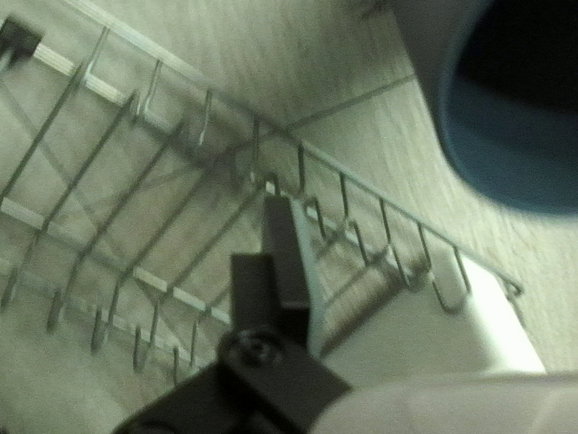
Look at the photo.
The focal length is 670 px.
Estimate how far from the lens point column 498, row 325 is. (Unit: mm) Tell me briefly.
The range from the camera to point column 498, row 325 is 321 millimeters.

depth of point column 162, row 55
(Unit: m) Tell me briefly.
In camera coordinates, point column 162, row 55 has a depth of 0.310 meters.

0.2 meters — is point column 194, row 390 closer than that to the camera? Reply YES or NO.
YES.

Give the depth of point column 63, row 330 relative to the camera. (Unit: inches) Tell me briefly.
Relative to the camera, point column 63, row 330 sits at a depth of 16.0 inches.

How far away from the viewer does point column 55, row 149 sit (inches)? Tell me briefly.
From where the picture was taken, point column 55, row 149 is about 13.1 inches away.

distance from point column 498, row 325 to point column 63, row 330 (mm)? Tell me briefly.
The Euclidean distance from point column 498, row 325 to point column 63, row 330 measures 250 millimeters.

